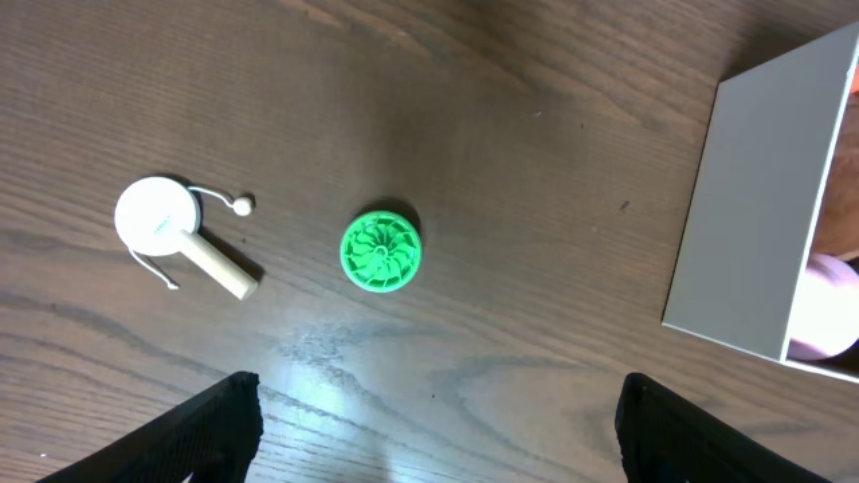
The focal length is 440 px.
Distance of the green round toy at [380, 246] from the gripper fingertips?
About 18.5 centimeters from the green round toy at [380, 246].
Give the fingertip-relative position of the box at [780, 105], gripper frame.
Go 21.3 centimeters right, 3.1 centimeters up and 20.4 centimeters forward.
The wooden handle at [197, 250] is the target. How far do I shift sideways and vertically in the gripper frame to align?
The alignment correction needed for the wooden handle at [197, 250] in the end effector's frame is 14.8 centimeters left and 5.4 centimeters down.
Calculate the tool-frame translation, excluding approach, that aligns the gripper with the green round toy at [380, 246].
Aligning the claw with the green round toy at [380, 246] in gripper coordinates takes 3.2 centimeters left and 5.1 centimeters down.
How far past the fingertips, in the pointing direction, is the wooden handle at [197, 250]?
Approximately 17.4 centimeters.
